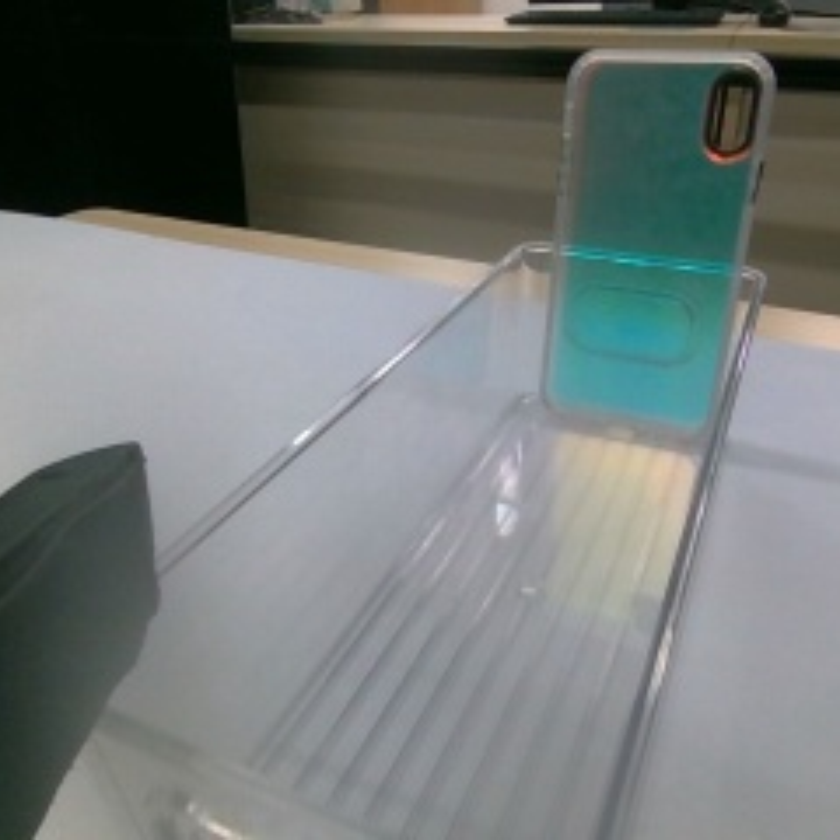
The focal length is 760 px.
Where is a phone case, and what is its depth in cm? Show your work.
Position in the image: (666, 110)
Opposite edges: (642, 426), (673, 52)
Size in pixels = √((673 - 642)² + (426 - 52)²) = 375 px
Physical size ≈ 14.7 cm
Distance from the camera = focal length × physical size / size in pixels = 760 × 14.7 / 375 = 29.8 cm
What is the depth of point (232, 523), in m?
0.168
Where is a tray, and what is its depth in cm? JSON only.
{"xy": [393, 684], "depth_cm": 21.8}
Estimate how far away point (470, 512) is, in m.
0.282
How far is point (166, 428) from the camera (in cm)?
34.1
